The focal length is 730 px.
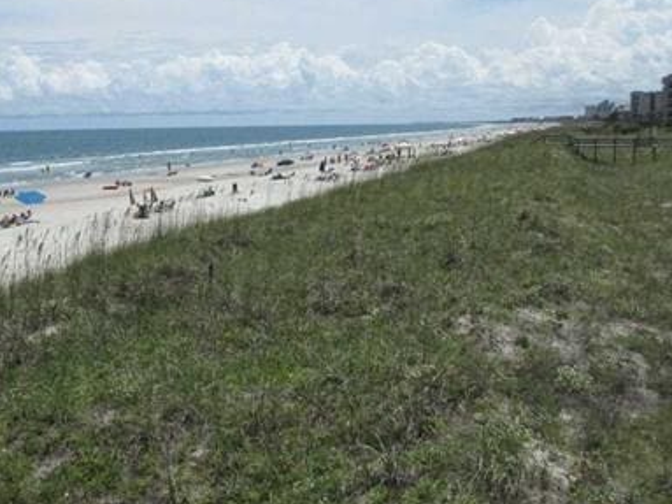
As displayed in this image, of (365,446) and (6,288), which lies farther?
(6,288)

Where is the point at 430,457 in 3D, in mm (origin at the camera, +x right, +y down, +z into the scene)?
(766, 1691, 6145)

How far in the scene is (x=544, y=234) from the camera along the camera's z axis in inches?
591

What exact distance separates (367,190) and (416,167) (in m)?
9.10

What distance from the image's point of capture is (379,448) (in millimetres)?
6437

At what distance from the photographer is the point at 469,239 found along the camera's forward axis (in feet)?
46.2

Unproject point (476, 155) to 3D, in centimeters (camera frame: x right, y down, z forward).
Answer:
(721, -502, 3926)

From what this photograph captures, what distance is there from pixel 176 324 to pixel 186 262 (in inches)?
118

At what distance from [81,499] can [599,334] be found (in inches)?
267

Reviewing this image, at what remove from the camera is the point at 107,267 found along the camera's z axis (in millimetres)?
12264

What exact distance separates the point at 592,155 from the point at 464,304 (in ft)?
117

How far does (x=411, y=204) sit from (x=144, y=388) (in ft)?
40.7

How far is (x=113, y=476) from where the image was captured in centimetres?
599

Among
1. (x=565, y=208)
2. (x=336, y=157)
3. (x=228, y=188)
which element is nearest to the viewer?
(x=565, y=208)

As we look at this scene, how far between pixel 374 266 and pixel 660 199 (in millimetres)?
15462

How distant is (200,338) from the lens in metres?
8.83

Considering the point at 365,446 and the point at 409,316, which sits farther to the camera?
the point at 409,316

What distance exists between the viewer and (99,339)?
8.76 meters

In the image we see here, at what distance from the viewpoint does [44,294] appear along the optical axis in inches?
416

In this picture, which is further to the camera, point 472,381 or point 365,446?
point 472,381

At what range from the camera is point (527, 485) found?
233 inches

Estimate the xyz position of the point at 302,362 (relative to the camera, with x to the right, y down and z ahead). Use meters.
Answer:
(-0.38, 1.24, 8.18)

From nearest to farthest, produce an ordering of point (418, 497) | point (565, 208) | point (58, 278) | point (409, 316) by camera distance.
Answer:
point (418, 497) → point (409, 316) → point (58, 278) → point (565, 208)
